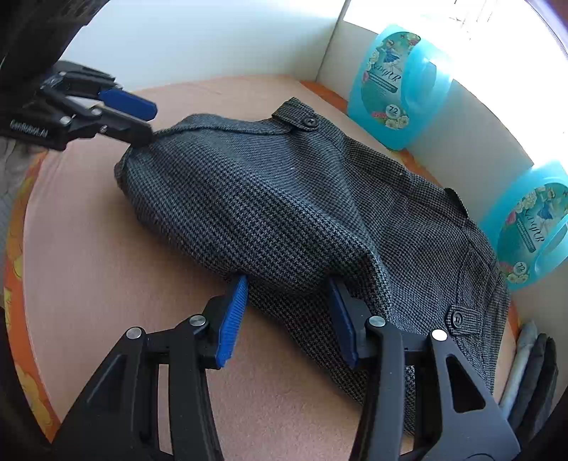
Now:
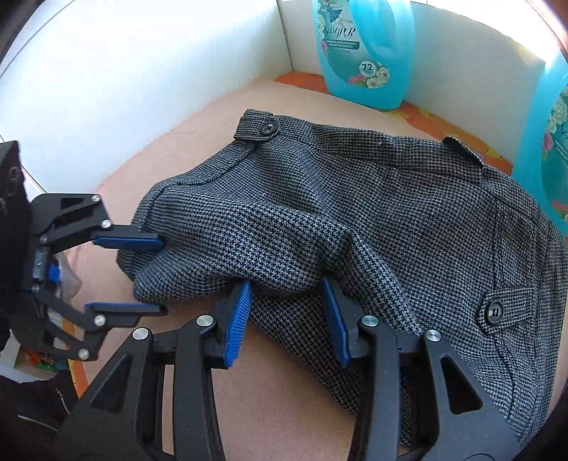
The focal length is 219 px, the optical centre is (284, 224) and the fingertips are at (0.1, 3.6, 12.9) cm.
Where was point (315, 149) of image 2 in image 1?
[343, 157]
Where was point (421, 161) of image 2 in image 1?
[427, 199]
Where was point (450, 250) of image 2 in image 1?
[431, 267]
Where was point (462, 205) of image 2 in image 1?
[447, 238]
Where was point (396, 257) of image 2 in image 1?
[397, 260]
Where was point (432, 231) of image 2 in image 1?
[425, 249]
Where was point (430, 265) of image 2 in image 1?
[417, 273]
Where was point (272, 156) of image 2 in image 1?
[307, 146]
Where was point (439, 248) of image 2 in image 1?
[425, 263]
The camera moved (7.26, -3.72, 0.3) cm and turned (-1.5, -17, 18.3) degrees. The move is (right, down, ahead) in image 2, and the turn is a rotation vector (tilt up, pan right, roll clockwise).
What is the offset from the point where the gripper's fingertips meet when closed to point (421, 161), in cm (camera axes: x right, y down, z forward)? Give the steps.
In image 1: (427, 199)
Lens distortion: too large to triangulate
Depth: about 13.3 cm
Right of the camera: about 10.1 cm
Down from the camera: about -4.6 cm
From the fingertips = (right, down, depth) - fingertips = (10.1, -4.6, 13.3) - (0.1, 3.6, 12.9) = (10.0, -8.2, 0.4) cm
Is that point where the fingertips would close? no
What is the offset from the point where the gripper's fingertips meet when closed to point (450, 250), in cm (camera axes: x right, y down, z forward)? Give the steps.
In image 1: (431, 267)
Lens distortion: too large to triangulate
Depth: about 11.1 cm
Right of the camera: about 10.8 cm
Down from the camera: about 1.7 cm
From the fingertips = (right, down, depth) - fingertips = (10.8, 1.7, 11.1) - (0.1, 3.6, 12.9) = (10.7, -1.9, -1.8) cm
Is that point where the fingertips would close? no
